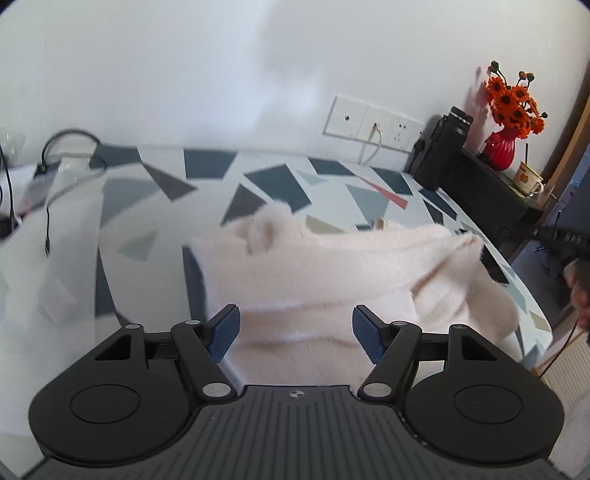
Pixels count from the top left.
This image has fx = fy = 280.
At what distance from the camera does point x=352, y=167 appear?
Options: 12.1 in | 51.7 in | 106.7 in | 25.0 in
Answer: 25.0 in
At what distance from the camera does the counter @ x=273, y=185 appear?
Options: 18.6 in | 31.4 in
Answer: 18.6 in
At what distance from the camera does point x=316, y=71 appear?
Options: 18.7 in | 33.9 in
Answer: 18.7 in
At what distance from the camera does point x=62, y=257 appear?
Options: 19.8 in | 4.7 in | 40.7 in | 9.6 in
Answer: 9.6 in
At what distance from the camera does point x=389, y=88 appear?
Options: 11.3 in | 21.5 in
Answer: 21.5 in
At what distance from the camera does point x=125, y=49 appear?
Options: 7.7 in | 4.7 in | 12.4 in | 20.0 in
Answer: 12.4 in
